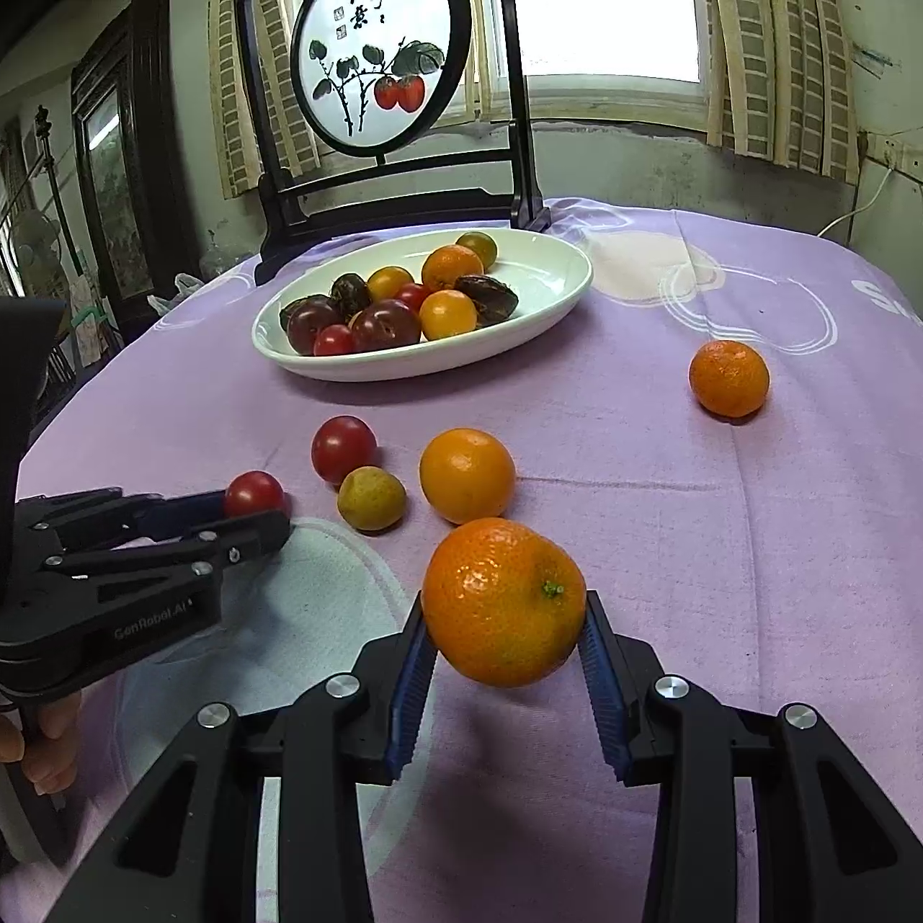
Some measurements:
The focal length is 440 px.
Q: 7 centimeters wide hole, the orange at 504,596 pass or not
A: Yep.
Q: closest to cam between the orange at 504,596 and the small red tomato at 344,444?
A: Out of the orange at 504,596 and the small red tomato at 344,444, closest to the camera is the orange.
Q: Checking: how far is the purple cloth from my camera right now?
A: From the viewpoint of this photo, the purple cloth is 14.7 centimeters away.
